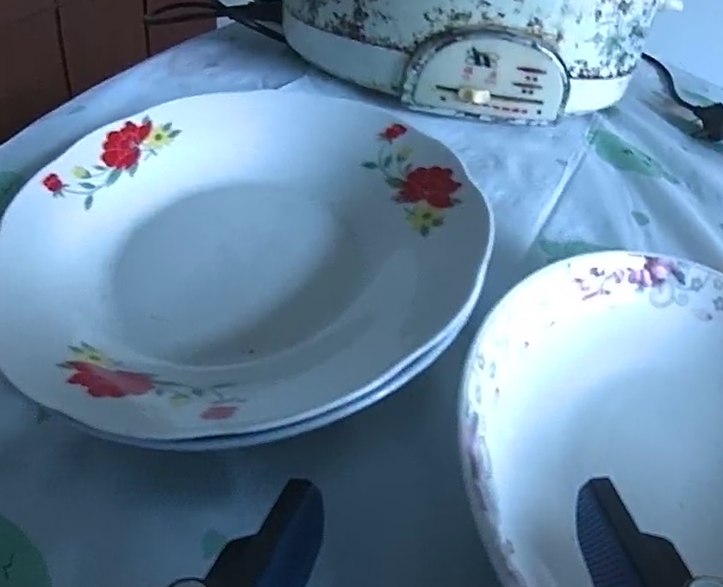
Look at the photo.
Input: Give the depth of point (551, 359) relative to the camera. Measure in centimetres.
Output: 16.8
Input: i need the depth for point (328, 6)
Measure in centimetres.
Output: 28.8
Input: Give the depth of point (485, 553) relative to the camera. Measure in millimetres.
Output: 128
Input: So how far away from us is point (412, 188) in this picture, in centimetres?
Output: 19.9
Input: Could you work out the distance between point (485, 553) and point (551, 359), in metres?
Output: 0.071
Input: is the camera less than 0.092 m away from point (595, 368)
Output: no
